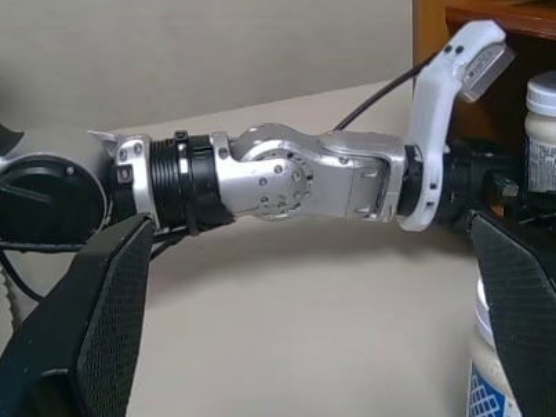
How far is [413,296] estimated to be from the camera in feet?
1.19

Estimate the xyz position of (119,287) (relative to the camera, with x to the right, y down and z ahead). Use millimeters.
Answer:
(-25, 12, 85)

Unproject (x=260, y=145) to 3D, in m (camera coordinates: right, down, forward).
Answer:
(-0.011, -0.038, 0.325)

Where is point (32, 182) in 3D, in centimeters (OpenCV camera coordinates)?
(-13.2, -1.4, 28.9)

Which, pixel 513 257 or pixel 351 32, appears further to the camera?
pixel 351 32

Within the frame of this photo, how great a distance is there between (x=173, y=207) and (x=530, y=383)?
0.854 ft

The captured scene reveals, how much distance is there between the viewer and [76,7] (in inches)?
34.66

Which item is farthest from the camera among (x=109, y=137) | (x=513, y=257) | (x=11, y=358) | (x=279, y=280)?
(x=279, y=280)

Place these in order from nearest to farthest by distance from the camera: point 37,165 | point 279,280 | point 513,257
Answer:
point 513,257
point 37,165
point 279,280

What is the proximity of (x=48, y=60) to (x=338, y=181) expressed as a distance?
2.454 ft

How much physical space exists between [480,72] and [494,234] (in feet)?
0.83

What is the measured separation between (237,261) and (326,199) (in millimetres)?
106

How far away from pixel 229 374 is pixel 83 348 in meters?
0.26

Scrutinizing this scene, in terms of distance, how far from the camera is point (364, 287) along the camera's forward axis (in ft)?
1.23

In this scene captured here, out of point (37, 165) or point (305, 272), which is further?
point (305, 272)

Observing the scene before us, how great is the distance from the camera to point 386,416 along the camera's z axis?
0.905 feet

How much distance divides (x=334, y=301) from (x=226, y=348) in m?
0.08

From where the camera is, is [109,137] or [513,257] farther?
[109,137]

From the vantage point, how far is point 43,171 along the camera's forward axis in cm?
28.8

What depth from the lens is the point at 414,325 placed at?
13.25 inches

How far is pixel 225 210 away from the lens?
331mm

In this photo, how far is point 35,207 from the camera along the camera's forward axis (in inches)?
11.51

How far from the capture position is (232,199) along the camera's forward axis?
1.070 feet
